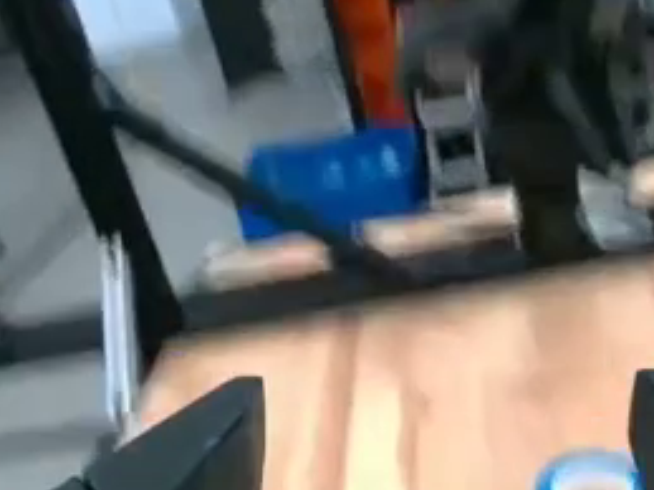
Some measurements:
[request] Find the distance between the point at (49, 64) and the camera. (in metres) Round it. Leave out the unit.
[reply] 0.65
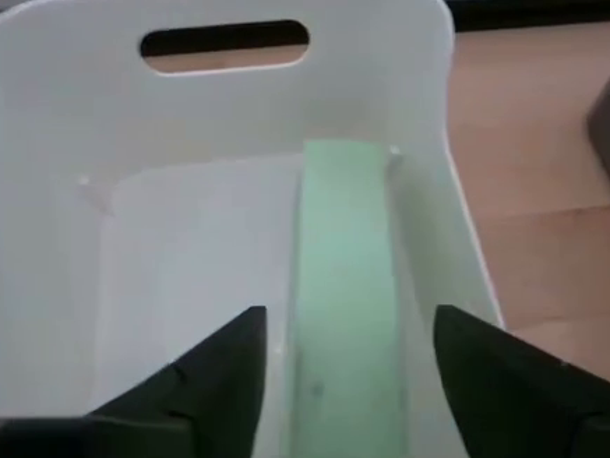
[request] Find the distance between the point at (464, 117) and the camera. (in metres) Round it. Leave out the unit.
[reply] 0.23
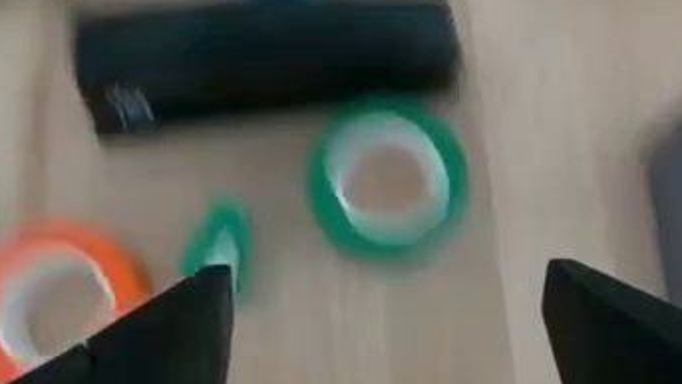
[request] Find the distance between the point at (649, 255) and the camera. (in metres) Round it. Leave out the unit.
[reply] 0.27
